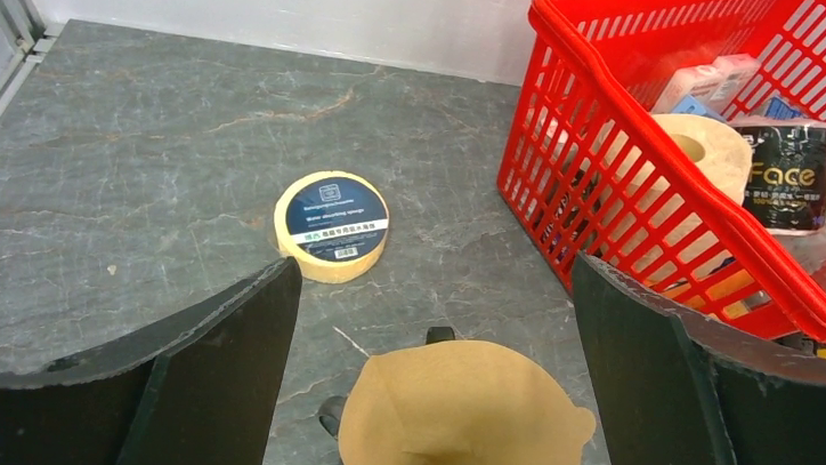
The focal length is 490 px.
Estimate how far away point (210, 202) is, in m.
0.49
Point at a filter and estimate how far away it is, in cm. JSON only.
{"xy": [459, 414], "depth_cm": 27.4}
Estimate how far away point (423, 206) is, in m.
0.55
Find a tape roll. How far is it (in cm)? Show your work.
Location: (331, 224)
Edges: (274, 226), (388, 226)
Size in the image = 388 - 274 = 114 px
Actual size ≈ 10.4 cm
Depth = focal length * actual size / size in the image = 490 * 10.4 / 114 = 44.7 cm
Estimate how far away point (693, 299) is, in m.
0.36
